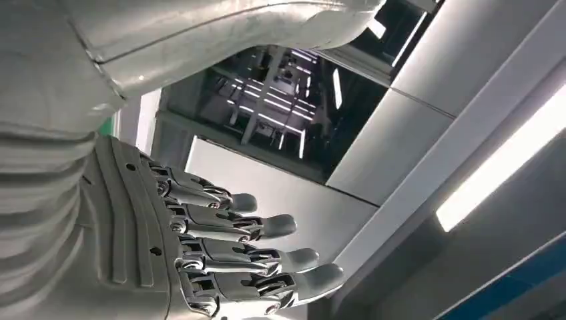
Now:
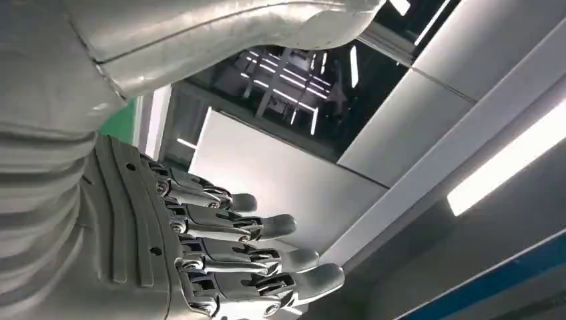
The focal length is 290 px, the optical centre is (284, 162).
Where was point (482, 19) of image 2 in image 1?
[453, 40]
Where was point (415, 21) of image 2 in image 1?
[391, 44]
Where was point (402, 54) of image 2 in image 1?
[380, 75]
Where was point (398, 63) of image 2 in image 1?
[377, 84]
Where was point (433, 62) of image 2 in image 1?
[410, 81]
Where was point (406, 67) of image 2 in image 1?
[385, 88]
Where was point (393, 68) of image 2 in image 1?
[373, 89]
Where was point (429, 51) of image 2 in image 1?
[406, 71]
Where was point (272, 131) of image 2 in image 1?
[259, 157]
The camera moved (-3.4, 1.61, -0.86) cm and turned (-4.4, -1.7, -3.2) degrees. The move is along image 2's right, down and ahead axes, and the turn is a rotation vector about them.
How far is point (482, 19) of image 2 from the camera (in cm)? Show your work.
In image 1: (453, 40)
Lens distortion: small
Corrected for the turn = (453, 40) rotated by (4.4, 1.7, 3.2) degrees = (479, 21)
Disparity in x = 479 - 482 = -3 px, too small to triangulate
Estimated depth ≈ 202.0 cm
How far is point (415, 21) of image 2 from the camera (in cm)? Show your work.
In image 1: (391, 44)
Lens distortion: small
Corrected for the turn = (391, 44) rotated by (4.4, 1.7, 3.2) degrees = (412, 22)
Disparity in x = 412 - 415 = -3 px, too small to triangulate
Estimated depth ≈ 215.8 cm
